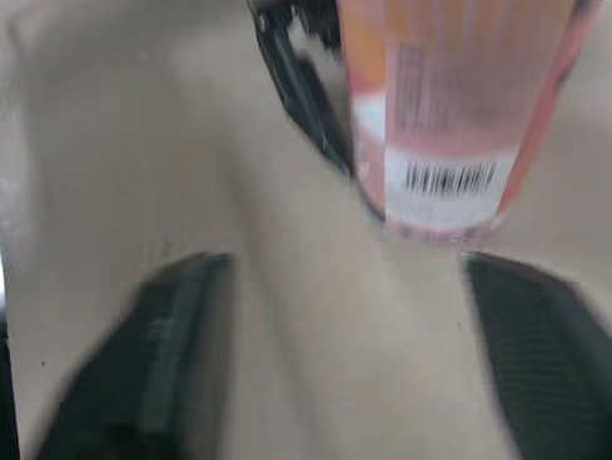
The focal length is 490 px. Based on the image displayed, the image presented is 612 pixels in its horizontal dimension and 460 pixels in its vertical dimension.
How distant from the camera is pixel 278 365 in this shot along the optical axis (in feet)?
0.55

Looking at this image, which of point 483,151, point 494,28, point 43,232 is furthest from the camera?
point 43,232

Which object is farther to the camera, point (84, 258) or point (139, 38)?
point (139, 38)

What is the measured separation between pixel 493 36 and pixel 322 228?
10.5 centimetres

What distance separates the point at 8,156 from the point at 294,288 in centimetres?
17.2

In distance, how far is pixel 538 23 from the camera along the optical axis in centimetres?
9.8

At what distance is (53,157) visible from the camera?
0.789ft

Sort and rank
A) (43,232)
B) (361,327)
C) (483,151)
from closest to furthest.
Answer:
(483,151) < (361,327) < (43,232)

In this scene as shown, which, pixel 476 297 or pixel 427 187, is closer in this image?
pixel 476 297

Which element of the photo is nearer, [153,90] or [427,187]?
[427,187]

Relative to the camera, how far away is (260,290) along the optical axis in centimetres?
18.4

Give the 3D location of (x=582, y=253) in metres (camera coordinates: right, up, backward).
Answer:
(0.095, -0.008, -0.168)

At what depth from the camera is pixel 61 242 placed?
0.698ft

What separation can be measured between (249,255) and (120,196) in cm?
7.2

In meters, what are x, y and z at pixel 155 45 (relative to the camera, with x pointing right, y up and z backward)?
(-0.084, 0.103, -0.270)

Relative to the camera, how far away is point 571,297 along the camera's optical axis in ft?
0.25

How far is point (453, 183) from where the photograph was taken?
146mm

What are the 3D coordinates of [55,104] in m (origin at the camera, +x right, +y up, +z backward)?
(-0.135, 0.067, -0.260)

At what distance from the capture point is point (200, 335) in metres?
0.07

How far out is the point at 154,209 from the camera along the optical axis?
0.21 m

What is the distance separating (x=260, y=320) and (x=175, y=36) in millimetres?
177

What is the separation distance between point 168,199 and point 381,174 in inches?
3.98

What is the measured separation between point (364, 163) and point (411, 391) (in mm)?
75
